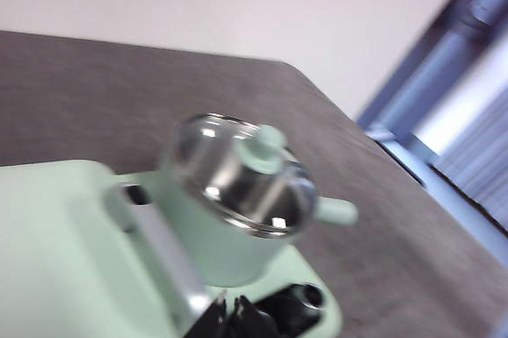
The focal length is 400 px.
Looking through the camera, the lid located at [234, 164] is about 36.3 cm away.
